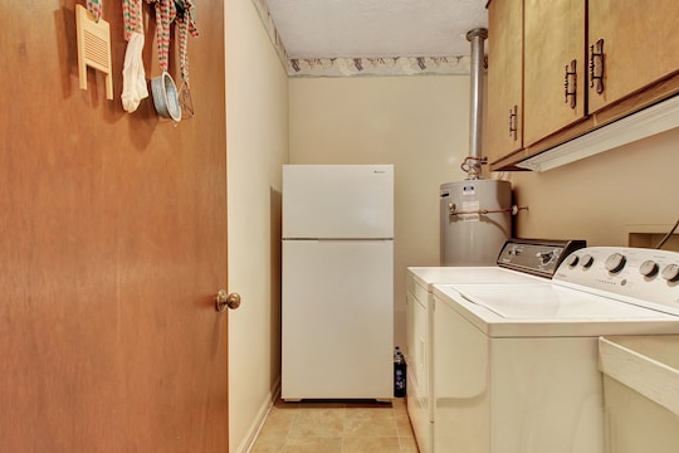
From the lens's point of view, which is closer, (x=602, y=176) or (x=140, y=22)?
(x=140, y=22)

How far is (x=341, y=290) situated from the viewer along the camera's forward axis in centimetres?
232

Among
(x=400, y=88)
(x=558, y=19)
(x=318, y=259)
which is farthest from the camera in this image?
(x=400, y=88)

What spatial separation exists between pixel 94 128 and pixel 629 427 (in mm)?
1178

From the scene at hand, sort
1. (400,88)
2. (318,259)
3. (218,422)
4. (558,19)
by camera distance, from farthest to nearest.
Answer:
(400,88) > (318,259) > (558,19) > (218,422)

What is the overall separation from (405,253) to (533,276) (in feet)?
4.56

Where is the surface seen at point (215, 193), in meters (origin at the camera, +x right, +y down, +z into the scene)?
(-0.36, -0.10, 1.03)

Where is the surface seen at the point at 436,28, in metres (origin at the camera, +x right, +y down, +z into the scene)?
(0.71, -1.43, 2.43)

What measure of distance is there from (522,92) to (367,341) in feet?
5.64

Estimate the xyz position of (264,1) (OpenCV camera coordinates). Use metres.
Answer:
(-0.47, -1.42, 2.20)

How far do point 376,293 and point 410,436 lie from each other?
855 millimetres

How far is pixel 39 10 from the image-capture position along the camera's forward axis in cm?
48

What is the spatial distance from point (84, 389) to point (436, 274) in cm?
139

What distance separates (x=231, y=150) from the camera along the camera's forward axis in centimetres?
169

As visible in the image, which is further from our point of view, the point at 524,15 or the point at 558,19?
the point at 524,15

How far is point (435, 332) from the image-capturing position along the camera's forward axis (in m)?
1.35

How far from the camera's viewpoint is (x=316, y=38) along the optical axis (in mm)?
2604

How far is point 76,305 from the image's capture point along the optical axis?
54 cm

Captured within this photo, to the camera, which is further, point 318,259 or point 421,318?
point 318,259

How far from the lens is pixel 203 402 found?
3.03ft

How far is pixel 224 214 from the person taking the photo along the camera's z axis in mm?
1090

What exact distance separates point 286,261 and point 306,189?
1.67 ft

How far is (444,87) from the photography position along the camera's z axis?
9.42 feet
